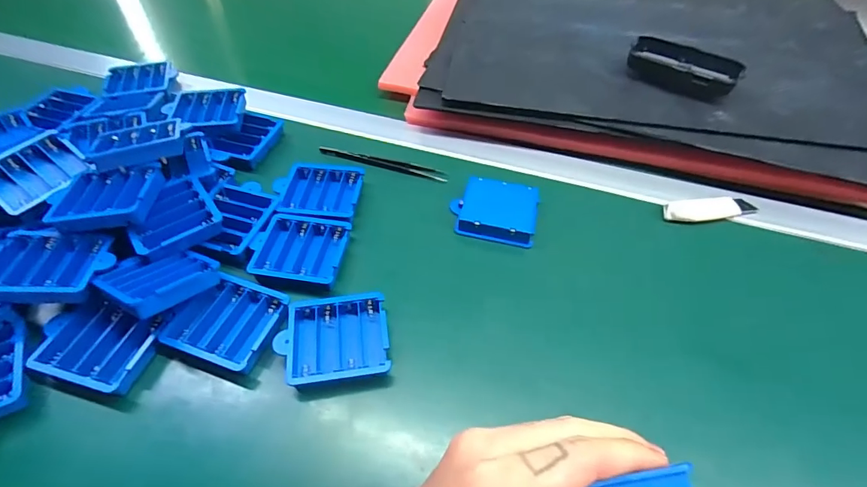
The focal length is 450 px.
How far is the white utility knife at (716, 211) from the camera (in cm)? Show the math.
Opposite edges: (663, 216), (758, 208)
Physical span parallel to the image plane ≈ 8.8 cm
Span in the image = √((758 - 663)² + (216 - 208)²) = 95 px
Depth = focal length · physical span / span in the image = 450 · 8.8 / 95 = 41.7 cm
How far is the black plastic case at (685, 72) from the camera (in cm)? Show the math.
Opposite edges: (628, 53), (736, 84)
Physical span parallel to the image plane ≈ 12.0 cm
Span in the image = √((736 - 628)² + (84 - 53)²) = 112 px
Depth = focal length · physical span / span in the image = 450 · 12.0 / 112 = 48.2 cm
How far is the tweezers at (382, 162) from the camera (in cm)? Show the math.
Opposite edges: (319, 147), (445, 178)
Physical span parallel to the image plane ≈ 13.1 cm
Span in the image = √((445 - 319)² + (178 - 147)²) = 130 px
Depth = focal length · physical span / span in the image = 450 · 13.1 / 130 = 45.3 cm
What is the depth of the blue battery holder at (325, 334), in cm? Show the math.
Opposite edges: (272, 347), (388, 331)
Physical span parallel to the image plane ≈ 8.3 cm
Span in the image = √((388 - 272)² + (347 - 331)²) = 117 px
Depth = focal length · physical span / span in the image = 450 · 8.3 / 117 = 31.9 cm
